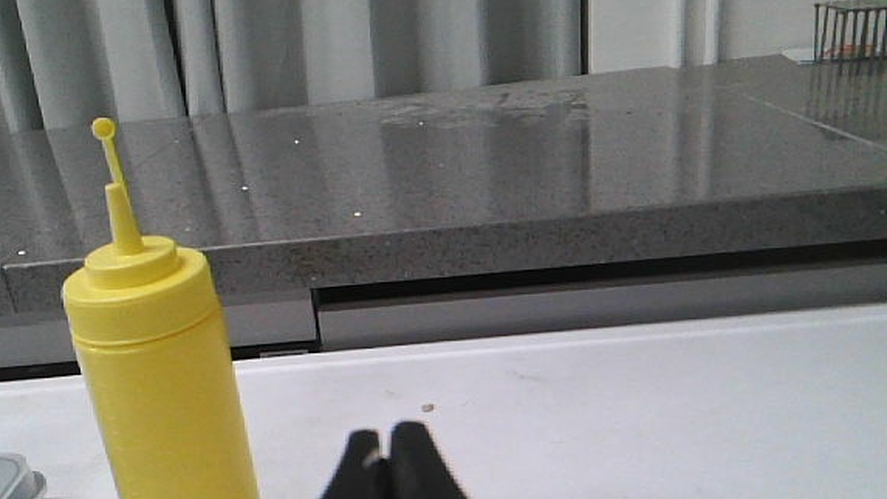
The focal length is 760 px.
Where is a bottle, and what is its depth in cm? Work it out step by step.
Position in the image: (141, 304)
Edges: (85, 381), (227, 346)
Apparent size = √((227 − 85)² + (381 − 346)²) = 146 px
Physical size ≈ 6.0 cm
Distance = focal length × physical size ÷ apparent size = 760 × 6.0 ÷ 146 = 31.2 cm
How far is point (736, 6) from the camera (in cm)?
105.4
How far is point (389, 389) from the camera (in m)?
0.532
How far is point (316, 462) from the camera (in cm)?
46.4
